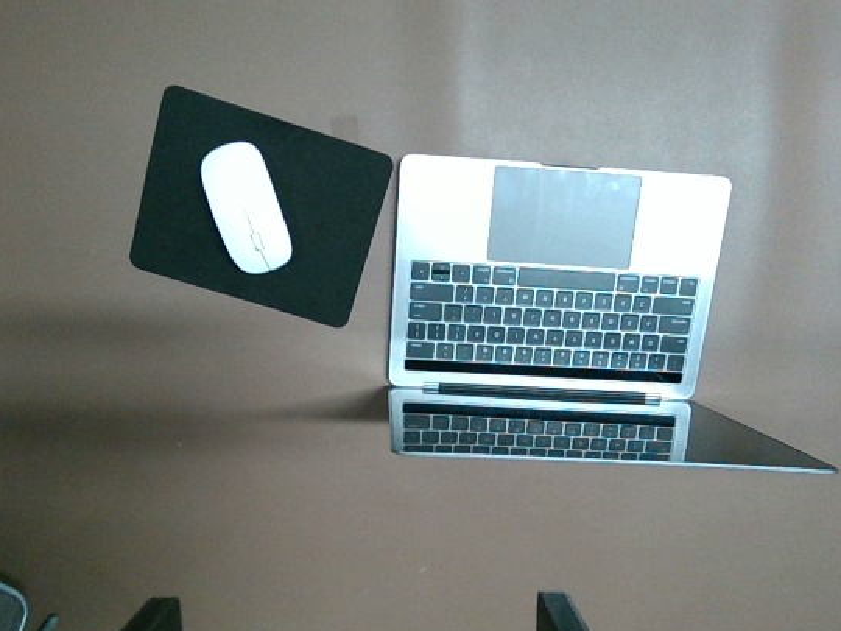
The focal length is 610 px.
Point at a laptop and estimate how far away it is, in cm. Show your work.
Position in the image: (553, 287)
Opposite edges: (393, 302), (705, 323)
Size in the image = √((705 − 393)² + (323 − 302)²) = 313 px
Real size ≈ 30.2 cm
Distance = focal length × real size ÷ size in the image = 610 × 30.2 ÷ 313 = 58.9 cm
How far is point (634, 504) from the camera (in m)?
0.628
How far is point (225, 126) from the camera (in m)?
0.522
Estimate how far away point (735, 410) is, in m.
0.607
